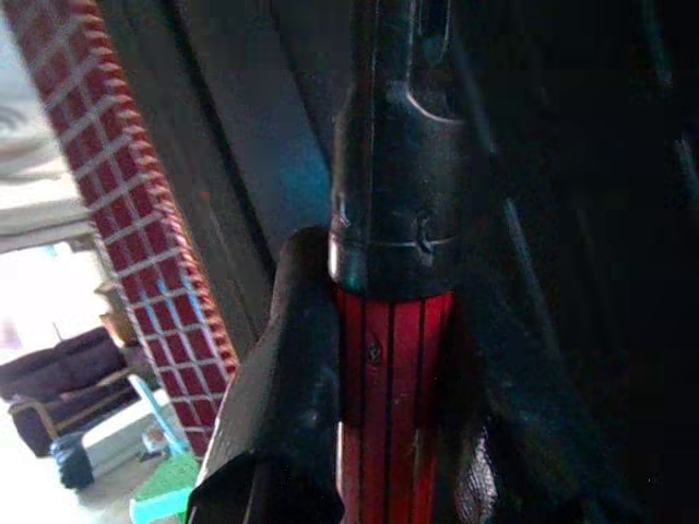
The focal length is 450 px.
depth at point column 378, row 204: 64 millimeters
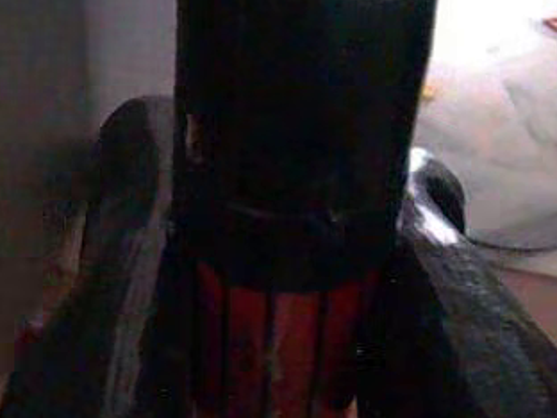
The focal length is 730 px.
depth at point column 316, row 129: 63 millimeters
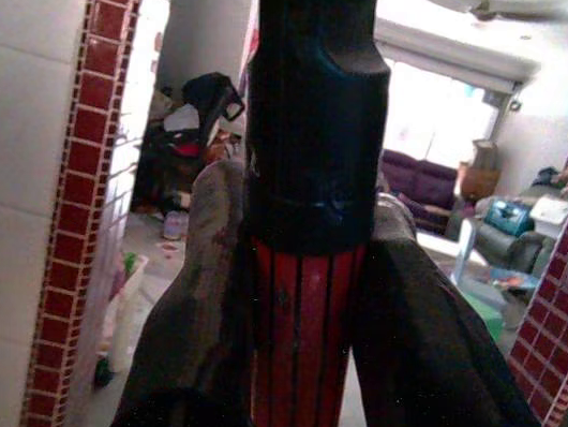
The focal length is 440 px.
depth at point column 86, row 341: 758 millimeters
